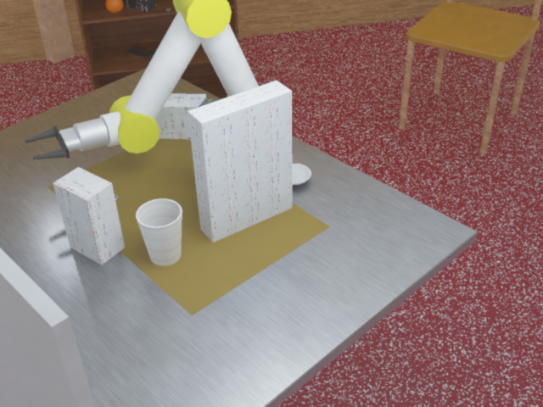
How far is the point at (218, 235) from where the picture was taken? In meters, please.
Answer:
Its depth is about 1.46 m.
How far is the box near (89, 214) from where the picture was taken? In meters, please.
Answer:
Its depth is about 1.33 m.
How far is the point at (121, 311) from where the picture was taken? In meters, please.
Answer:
Its depth is about 1.31 m.
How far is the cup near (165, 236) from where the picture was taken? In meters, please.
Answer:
Its depth is about 1.35 m.
